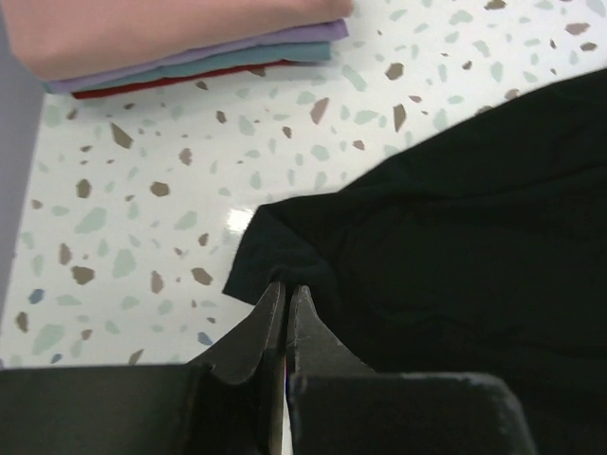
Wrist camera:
Looking at the spot at (244, 100) and the spot at (294, 327), the one further back is the spot at (244, 100).
As the crow flies, the spot at (382, 166) to the spot at (27, 118) is 349 mm.
The distance between the lens and the spot at (27, 118) is 361 mm.
The spot at (45, 281) is at a depth of 342 mm.
By my estimate, the spot at (382, 166) is 326 mm from the camera.
The distance from the camera to the spot at (45, 62) is 261 mm.
Measured from the camera, the spot at (246, 184) is 340 mm away.
